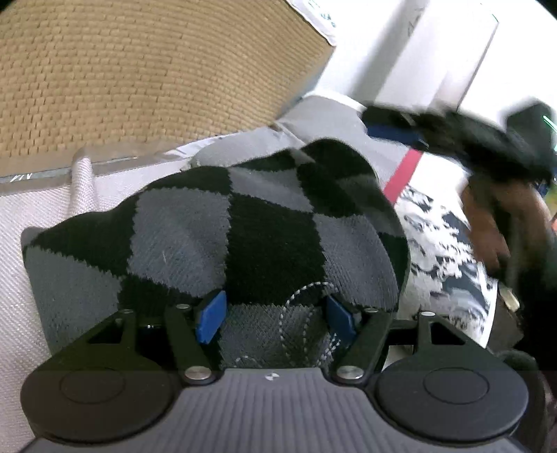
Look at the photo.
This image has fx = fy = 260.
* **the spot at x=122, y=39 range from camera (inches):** 10.5
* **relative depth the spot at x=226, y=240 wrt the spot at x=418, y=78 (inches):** -23.9
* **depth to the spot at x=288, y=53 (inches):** 20.0
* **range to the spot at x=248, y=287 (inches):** 5.1
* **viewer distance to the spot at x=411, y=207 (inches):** 13.9
